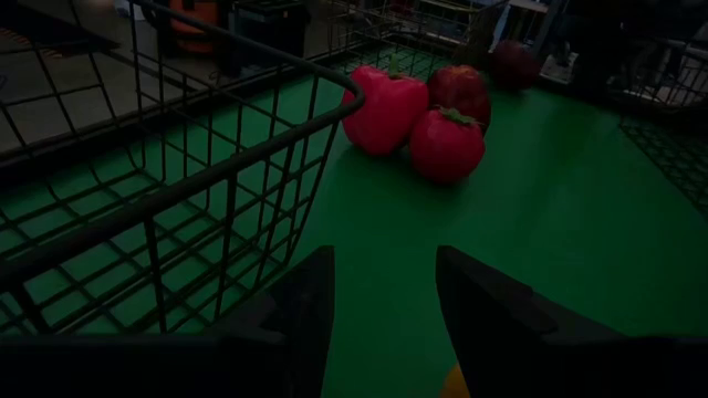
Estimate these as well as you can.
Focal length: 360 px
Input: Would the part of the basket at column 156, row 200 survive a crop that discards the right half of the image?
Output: yes
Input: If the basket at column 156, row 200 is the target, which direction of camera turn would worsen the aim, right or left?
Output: right
